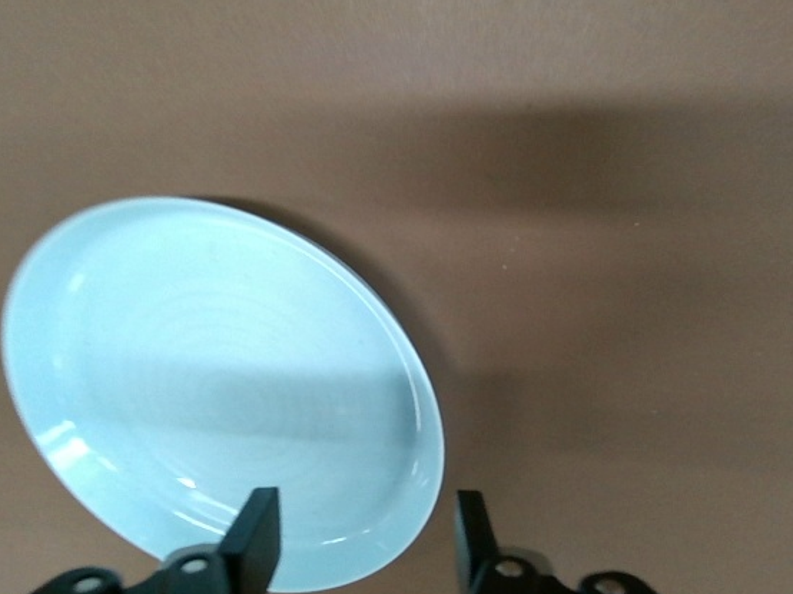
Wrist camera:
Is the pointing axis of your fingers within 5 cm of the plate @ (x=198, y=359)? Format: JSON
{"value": false}

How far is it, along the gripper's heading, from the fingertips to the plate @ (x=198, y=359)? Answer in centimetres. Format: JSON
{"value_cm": 7}

